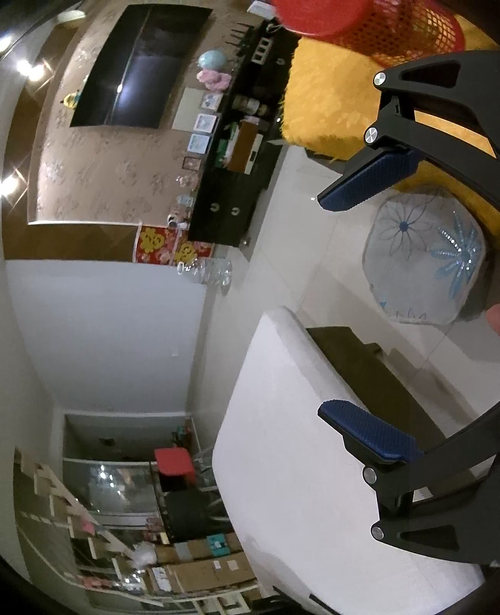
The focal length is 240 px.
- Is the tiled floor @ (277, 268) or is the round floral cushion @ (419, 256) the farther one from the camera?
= tiled floor
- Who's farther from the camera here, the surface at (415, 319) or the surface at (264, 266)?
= surface at (264, 266)
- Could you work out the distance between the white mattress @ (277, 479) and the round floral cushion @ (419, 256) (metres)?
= 0.55
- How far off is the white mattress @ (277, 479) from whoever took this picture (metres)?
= 0.42
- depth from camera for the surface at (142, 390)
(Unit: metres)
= 2.77
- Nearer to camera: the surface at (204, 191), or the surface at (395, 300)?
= surface at (395, 300)
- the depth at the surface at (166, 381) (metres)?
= 2.82
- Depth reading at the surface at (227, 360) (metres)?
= 1.96
